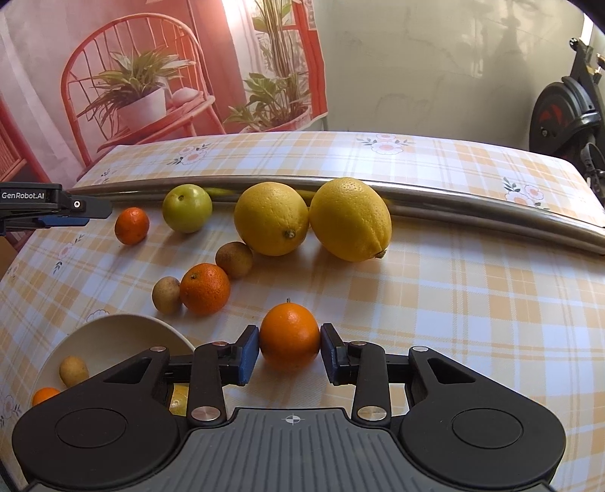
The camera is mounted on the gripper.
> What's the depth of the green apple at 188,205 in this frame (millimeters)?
239 mm
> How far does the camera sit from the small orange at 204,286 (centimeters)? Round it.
19 cm
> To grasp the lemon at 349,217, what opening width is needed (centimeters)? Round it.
6 cm
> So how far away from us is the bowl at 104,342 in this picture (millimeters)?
184 mm
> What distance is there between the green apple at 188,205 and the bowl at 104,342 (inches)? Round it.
5 in
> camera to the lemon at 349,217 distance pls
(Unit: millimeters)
177 mm
